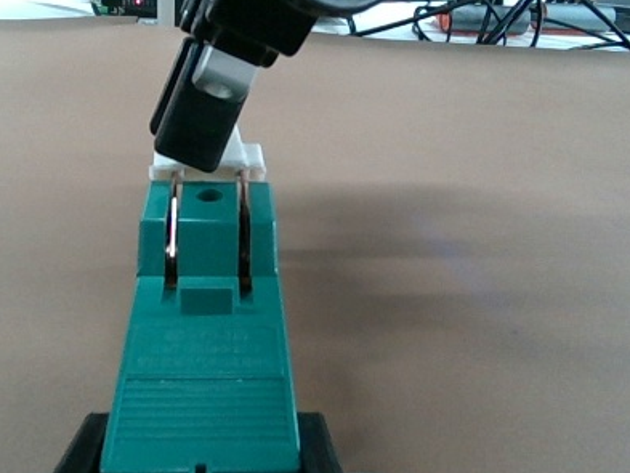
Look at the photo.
Need depth of the spot at (603, 409) from the camera. Answer in cm. Format: JSON
=> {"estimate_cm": 20.2}
Estimate depth: the spot at (76, 255). Answer in cm. Format: JSON
=> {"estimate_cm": 23.4}
Let me check the distance from the spot at (76, 255) to the spot at (345, 465). Answer in cm. Format: JSON
=> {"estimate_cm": 13.1}
